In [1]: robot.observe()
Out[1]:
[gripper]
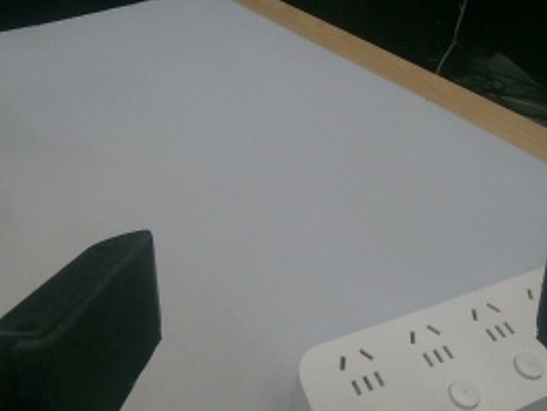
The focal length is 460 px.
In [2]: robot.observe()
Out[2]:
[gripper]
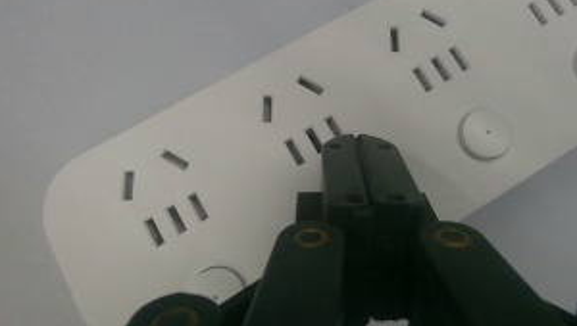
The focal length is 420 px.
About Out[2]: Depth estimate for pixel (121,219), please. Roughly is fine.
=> It's 4 inches away.
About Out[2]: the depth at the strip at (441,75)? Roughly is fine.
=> Close to 5 inches.
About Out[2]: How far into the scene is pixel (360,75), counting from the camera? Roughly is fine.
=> Estimated at 5 inches.
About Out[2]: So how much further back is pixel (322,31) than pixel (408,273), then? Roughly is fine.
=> 2 inches behind.
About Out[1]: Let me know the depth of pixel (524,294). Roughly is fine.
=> 10 inches.
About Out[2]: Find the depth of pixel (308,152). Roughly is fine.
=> 4 inches.
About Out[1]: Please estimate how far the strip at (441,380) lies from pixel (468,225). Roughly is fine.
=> I'd say 6 inches.
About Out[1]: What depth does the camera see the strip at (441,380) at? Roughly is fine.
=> Estimated at 9 inches.
